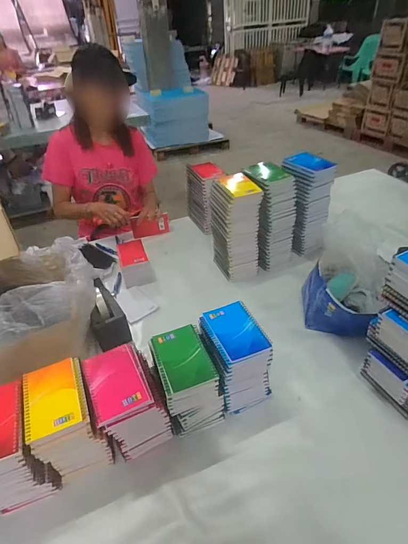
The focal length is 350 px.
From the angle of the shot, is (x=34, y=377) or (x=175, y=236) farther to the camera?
(x=175, y=236)

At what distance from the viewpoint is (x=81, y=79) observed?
1256 mm

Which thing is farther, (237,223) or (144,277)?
(144,277)

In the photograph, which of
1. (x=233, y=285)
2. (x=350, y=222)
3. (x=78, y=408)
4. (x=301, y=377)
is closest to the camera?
(x=78, y=408)

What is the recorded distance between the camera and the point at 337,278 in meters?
0.89

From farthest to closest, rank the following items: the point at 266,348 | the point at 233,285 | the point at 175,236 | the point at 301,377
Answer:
the point at 175,236
the point at 233,285
the point at 301,377
the point at 266,348

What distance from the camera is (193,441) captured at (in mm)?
655

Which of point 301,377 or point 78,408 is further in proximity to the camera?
point 301,377

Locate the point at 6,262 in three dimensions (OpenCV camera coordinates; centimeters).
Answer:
(-49.3, -2.3, 86.0)

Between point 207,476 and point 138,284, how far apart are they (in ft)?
1.94

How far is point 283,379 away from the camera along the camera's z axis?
29.53 inches

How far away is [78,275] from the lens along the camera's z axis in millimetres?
816

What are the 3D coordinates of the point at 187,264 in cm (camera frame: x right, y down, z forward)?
(-5.4, -2.3, 111.9)

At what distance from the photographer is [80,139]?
133.7cm

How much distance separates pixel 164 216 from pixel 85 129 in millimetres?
472

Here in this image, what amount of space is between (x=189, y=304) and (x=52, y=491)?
1.666 ft

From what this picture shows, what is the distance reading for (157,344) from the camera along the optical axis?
0.64 metres

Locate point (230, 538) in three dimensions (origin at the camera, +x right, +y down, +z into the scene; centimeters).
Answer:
(4.0, 40.8, 52.8)

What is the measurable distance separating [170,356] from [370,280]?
0.54 metres

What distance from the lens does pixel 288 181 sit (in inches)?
36.55

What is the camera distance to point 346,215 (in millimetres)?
874

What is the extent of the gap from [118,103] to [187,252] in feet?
2.16

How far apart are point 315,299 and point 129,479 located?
21.75 inches
